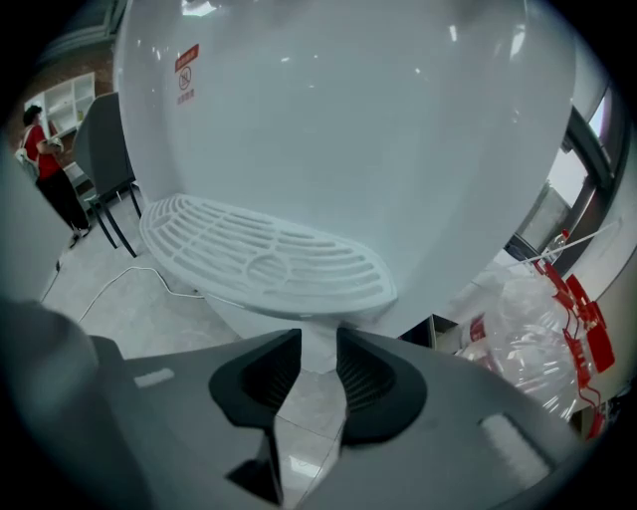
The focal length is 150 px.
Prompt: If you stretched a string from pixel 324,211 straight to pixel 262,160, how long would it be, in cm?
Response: About 5 centimetres apart.

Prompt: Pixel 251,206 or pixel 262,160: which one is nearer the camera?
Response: Pixel 262,160 is closer.

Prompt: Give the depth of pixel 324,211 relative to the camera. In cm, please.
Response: Roughly 8 centimetres from the viewpoint.

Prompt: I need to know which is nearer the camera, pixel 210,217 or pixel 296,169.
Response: Pixel 296,169 sits closer.

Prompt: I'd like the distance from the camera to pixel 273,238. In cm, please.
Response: It's 9 centimetres away.

